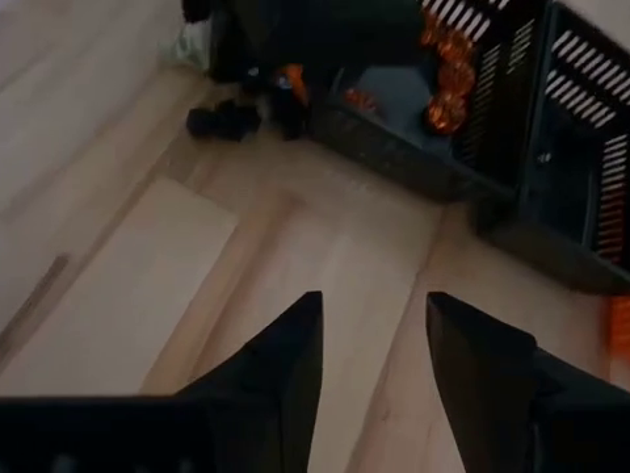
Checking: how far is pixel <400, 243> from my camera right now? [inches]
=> 8.9 inches
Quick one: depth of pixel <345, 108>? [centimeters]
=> 17.8 centimeters
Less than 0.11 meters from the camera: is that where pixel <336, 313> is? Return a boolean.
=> false
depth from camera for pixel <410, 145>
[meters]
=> 0.183 meters
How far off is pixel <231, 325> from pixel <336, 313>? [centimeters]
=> 4.9 centimeters
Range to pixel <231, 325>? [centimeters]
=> 18.9 centimeters
